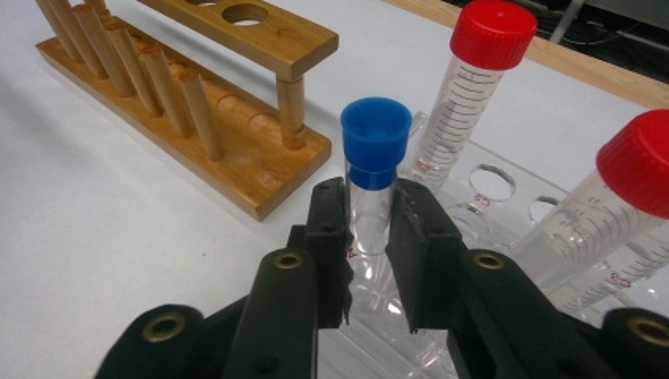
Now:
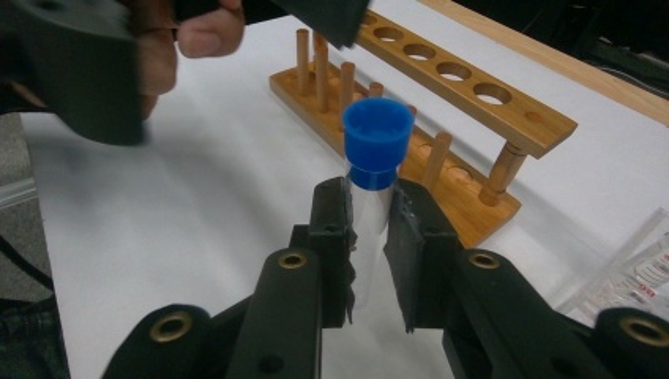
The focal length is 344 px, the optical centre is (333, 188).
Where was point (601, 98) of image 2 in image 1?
[429, 23]
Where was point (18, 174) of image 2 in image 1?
out of view
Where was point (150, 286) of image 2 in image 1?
out of view
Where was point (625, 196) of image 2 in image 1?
hidden
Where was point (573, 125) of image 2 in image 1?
[332, 35]
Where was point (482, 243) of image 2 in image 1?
[291, 194]
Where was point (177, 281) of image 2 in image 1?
out of view
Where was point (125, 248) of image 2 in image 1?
out of view
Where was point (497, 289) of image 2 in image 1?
on the gripper
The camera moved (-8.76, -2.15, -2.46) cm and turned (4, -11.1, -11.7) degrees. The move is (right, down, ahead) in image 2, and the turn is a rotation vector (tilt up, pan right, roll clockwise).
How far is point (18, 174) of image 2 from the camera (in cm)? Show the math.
In image 1: out of view, so can't triangulate
Depth ≈ 110.7 cm
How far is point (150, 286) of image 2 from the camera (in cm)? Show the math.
In image 1: out of view, so can't triangulate
Depth ≈ 20.6 cm
